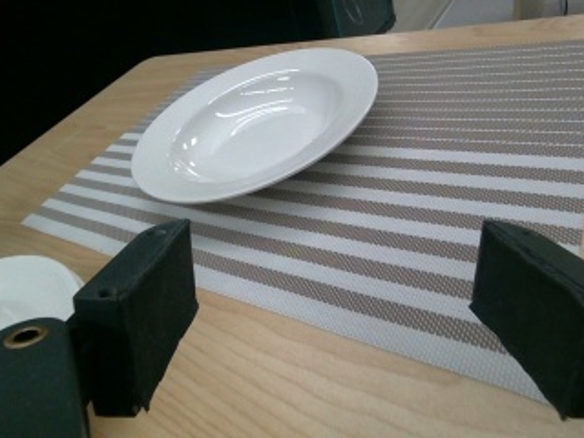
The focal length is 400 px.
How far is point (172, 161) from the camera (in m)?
0.33
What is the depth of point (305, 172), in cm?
30.5
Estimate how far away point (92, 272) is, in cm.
29.7
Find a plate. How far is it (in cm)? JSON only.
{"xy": [261, 121], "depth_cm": 36.9}
